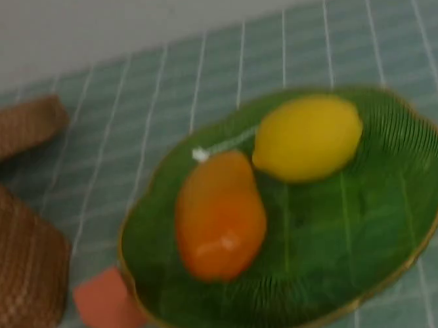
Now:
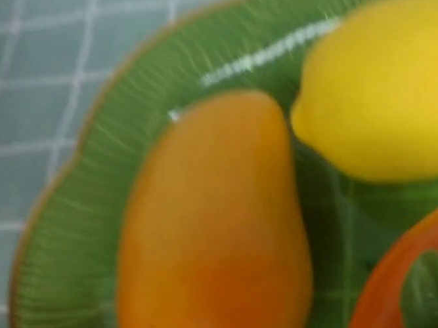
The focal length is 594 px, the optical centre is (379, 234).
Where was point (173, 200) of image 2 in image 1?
[205, 178]
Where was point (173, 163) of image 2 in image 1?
[204, 166]
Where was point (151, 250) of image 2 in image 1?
[195, 197]
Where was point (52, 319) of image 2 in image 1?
[141, 253]
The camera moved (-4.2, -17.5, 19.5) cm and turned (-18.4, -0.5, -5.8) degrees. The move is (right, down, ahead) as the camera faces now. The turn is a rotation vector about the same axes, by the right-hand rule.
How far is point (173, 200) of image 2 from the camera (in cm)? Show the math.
Same point in image 1: (205, 178)
Lens distortion: small
Without the rotation = (205, 178) rotated by (18.4, 0.5, 5.8) degrees = (212, -47)
Shift in y = -47 - 200 = -247 px
Pixels from centre = -47 - 234 = -281 px
Depth = (focal length · move down - pixels from centre · move ahead) / shift = (594 · (-17.5) - (-281) · 19.5) / (-247) = (-10395 - (-5479.5)) / (-247) = -4915.5 / (-247) = 19.9 cm
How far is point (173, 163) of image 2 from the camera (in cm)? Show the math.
Same point in image 1: (204, 166)
Lens distortion: small
Without the rotation = (204, 166) rotated by (18.4, 0.5, 5.8) degrees = (211, -61)
Shift in y = -61 - 163 = -224 px
Pixels from centre = -61 - 234 = -295 px
Depth = (focal length · move down - pixels from centre · move ahead) / shift = (594 · (-17.5) - (-295) · 19.5) / (-224) = (-10395 - (-5752.5)) / (-224) = -4642.5 / (-224) = 20.7 cm
